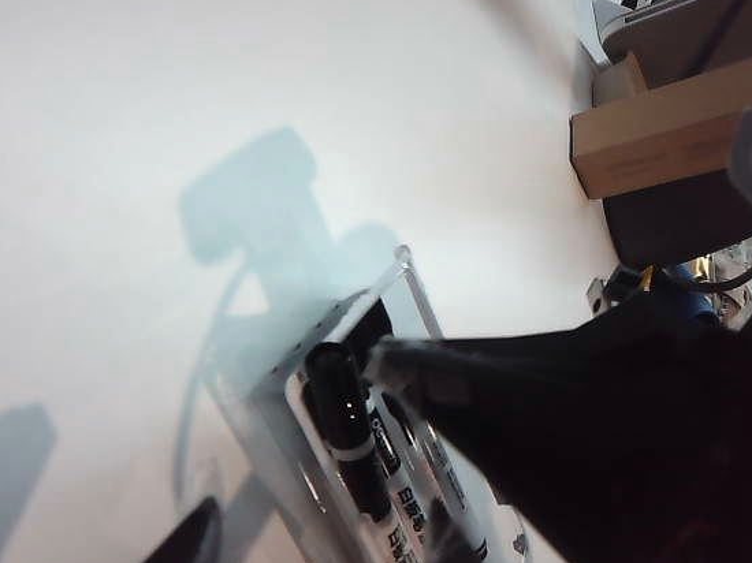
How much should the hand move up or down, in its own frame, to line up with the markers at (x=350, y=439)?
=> 5.6 centimeters down
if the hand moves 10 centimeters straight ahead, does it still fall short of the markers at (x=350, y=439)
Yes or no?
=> no
